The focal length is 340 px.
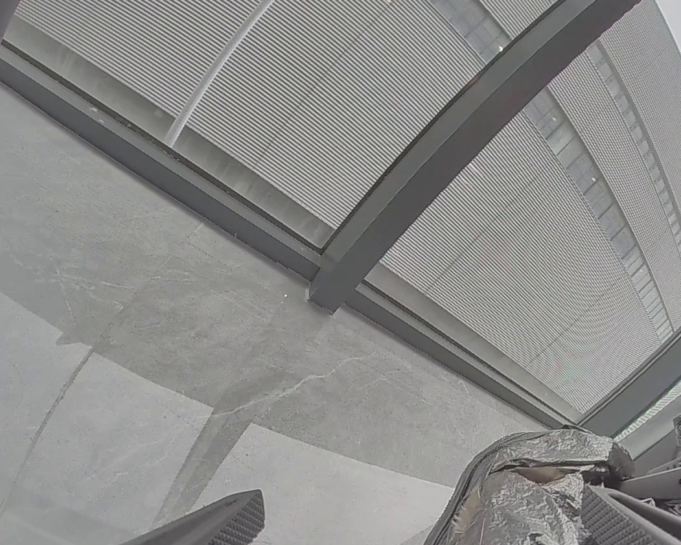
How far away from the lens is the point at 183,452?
299 millimetres

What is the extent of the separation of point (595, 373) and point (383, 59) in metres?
1.358

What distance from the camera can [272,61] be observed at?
648 mm

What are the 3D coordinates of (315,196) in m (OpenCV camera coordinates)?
(-0.061, -0.175, 0.785)

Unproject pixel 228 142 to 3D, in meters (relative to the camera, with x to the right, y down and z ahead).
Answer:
(-0.250, -0.285, 0.723)

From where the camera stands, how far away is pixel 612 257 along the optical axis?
0.833m

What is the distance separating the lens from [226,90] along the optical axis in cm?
67.2

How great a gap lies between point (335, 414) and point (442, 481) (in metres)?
0.228

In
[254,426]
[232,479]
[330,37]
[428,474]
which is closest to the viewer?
[232,479]

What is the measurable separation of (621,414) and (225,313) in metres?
1.615

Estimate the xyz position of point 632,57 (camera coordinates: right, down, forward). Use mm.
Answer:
(682, -592, 570)

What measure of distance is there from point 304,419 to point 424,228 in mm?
550

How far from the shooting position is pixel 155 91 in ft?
2.168

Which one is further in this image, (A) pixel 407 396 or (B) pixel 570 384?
(B) pixel 570 384

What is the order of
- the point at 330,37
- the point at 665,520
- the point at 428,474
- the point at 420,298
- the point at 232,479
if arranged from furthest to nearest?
1. the point at 420,298
2. the point at 330,37
3. the point at 428,474
4. the point at 232,479
5. the point at 665,520

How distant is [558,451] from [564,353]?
3.681 feet

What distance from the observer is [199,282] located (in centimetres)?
54.0

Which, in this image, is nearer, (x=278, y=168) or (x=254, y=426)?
(x=254, y=426)

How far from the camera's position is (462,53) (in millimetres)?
628

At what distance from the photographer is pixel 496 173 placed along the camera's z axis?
2.423ft

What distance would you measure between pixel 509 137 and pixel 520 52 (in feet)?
0.645

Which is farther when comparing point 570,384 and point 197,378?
point 570,384

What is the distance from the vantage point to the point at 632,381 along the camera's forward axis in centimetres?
106.3
